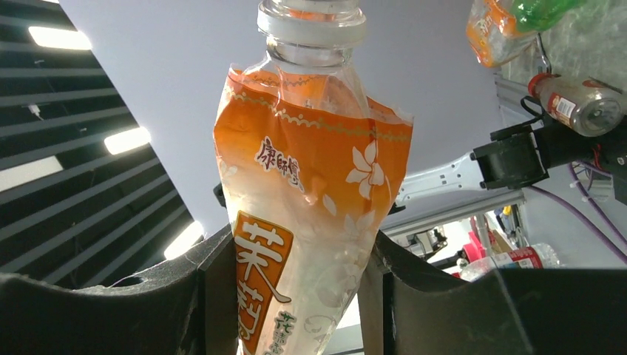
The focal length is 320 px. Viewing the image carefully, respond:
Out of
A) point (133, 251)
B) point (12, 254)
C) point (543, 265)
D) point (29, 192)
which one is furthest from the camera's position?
point (133, 251)

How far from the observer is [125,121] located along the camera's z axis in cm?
248.0

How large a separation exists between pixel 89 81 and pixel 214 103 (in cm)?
206.9

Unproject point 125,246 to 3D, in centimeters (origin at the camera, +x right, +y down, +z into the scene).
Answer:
(-134.4, 48.8, 220.5)

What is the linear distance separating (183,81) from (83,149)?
1.78 m

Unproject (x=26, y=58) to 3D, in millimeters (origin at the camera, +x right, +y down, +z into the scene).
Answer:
(-1741, -703, 1892)

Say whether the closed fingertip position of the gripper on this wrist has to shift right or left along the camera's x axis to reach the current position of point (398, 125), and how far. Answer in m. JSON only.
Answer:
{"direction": "right", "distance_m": 0.028}

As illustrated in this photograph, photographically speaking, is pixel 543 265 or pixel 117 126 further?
pixel 117 126

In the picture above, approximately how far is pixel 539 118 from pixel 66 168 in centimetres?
236.2

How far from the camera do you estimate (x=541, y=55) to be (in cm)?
50.8

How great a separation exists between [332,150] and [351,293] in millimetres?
52

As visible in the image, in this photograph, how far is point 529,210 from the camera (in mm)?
784

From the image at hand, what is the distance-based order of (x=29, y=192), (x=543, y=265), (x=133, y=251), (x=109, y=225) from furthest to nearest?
(x=133, y=251) > (x=109, y=225) > (x=29, y=192) > (x=543, y=265)

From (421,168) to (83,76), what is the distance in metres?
2.46

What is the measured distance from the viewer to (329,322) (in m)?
0.11

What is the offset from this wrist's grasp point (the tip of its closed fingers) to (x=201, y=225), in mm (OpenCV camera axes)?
(-338, 125, 786)

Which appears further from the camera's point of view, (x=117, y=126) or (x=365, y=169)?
(x=117, y=126)

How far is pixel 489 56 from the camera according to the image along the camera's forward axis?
558 millimetres

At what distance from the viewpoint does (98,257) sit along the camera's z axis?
199.3cm

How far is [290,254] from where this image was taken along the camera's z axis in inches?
3.92

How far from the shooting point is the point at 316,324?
11.2 cm

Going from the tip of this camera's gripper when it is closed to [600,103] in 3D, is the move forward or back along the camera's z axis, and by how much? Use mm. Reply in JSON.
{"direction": "forward", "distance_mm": 232}

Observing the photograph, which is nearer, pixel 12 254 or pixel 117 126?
pixel 12 254

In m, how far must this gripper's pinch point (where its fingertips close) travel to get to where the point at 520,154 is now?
0.41

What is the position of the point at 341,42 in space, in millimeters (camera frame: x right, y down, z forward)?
(6, -37, 89)

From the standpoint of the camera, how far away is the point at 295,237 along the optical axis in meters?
0.10

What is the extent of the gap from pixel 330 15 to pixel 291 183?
4.7 centimetres
